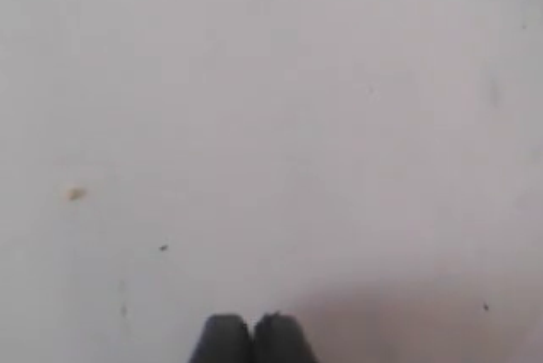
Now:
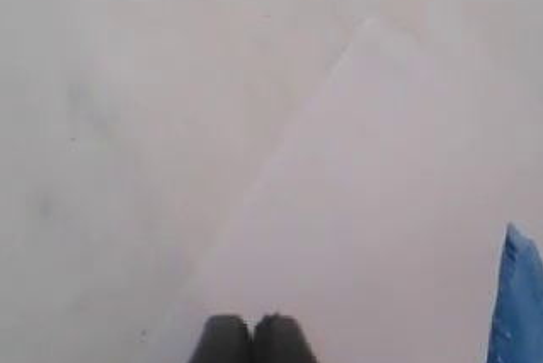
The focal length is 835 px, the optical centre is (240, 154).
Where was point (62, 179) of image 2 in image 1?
[505, 70]
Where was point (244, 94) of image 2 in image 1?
out of view
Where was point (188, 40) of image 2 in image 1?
out of view
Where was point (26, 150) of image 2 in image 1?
[471, 34]
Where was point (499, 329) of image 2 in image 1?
out of view
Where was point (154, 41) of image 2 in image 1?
out of view
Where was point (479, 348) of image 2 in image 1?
out of view
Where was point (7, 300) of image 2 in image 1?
[448, 185]
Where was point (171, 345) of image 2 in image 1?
out of view
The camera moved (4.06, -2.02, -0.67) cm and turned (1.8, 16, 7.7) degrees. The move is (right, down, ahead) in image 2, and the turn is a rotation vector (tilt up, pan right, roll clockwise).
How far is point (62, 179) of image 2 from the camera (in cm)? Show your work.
Match in image 1: (505, 70)
Lens distortion: small
Without the rotation = (505, 70) rotated by (-1.8, -16, -7.7) degrees = (253, 82)
Shift in x = 253 - 62 = 191 px
Pixels from centre = 253 - 240 = 13 px
Depth = (focal length * move right - pixels from centre * move ahead) / shift = (835 * 4.06 - 13 * (-0.67)) / 191 = (3390.1 - (-8.71)) / 191 = 3398.81 / 191 = 17.8 cm
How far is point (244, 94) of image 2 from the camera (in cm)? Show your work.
Match in image 1: out of view, so can't triangulate
Depth: about 21.4 cm
